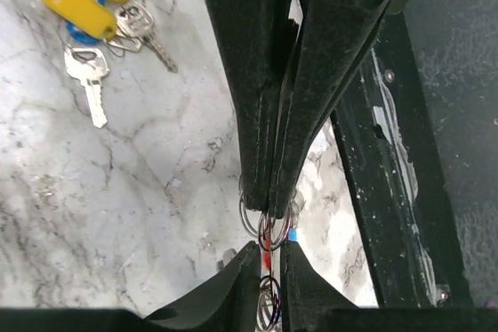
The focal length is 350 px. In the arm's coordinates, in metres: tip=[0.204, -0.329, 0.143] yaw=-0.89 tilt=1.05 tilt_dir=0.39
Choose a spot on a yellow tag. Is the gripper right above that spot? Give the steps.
Yellow tag: pixel (69, 3)
Going straight down, the gripper lands at: (201, 247)
Offset right in the image ≈ -0.092 m
Offset up in the image ≈ 0.157 m
Image right, in the arm's axes = (cos(yaw), sin(yaw)) = (cos(-0.89), sin(-0.89)) = (0.629, -0.777)
Image up, in the arm's axes = (-sin(yaw), cos(yaw)) = (0.777, 0.629)
Move = offset right × image right + offset up × image up = -0.092 × (0.629, -0.777) + 0.157 × (0.777, 0.629) = (0.064, 0.170) m
New position = tip + move = (0.204, -0.329) + (0.064, 0.170) = (0.268, -0.159) m
Length of the move = √(0.064² + 0.170²) = 0.182 m
Lined up (within 0.02 m)? 0.182 ≥ 0.02, so no
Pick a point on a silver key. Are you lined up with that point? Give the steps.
Silver key: pixel (85, 63)
Going straight down, the gripper lands at: (201, 247)
Offset right in the image ≈ -0.083 m
Offset up in the image ≈ 0.122 m
Image right, in the arm's axes = (cos(yaw), sin(yaw)) = (cos(-0.89), sin(-0.89)) = (0.629, -0.777)
Image up, in the arm's axes = (-sin(yaw), cos(yaw)) = (0.777, 0.629)
Move = offset right × image right + offset up × image up = -0.083 × (0.629, -0.777) + 0.122 × (0.777, 0.629) = (0.043, 0.141) m
New position = tip + move = (0.204, -0.329) + (0.043, 0.141) = (0.247, -0.188) m
Length of the move = √(0.043² + 0.141²) = 0.147 m
Lined up (within 0.02 m)? 0.147 ≥ 0.02, so no
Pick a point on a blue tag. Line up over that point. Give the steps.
Blue tag: pixel (76, 32)
Going straight down, the gripper lands at: (201, 247)
Offset right in the image ≈ -0.089 m
Offset up in the image ≈ 0.141 m
Image right, in the arm's axes = (cos(yaw), sin(yaw)) = (cos(-0.89), sin(-0.89)) = (0.629, -0.777)
Image up, in the arm's axes = (-sin(yaw), cos(yaw)) = (0.777, 0.629)
Move = offset right × image right + offset up × image up = -0.089 × (0.629, -0.777) + 0.141 × (0.777, 0.629) = (0.054, 0.158) m
New position = tip + move = (0.204, -0.329) + (0.054, 0.158) = (0.258, -0.171) m
Length of the move = √(0.054² + 0.158²) = 0.167 m
Lined up already (within 0.02 m)? 0.167 ≥ 0.02, so no
